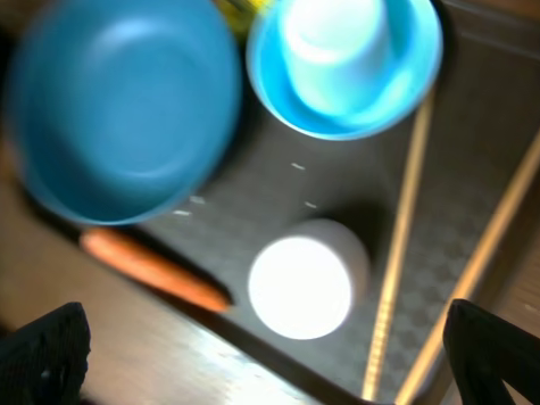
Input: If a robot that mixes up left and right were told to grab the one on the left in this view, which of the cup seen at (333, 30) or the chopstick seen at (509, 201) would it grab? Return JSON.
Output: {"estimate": "the chopstick"}
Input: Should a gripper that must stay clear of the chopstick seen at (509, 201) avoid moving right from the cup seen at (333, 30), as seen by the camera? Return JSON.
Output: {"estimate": "yes"}
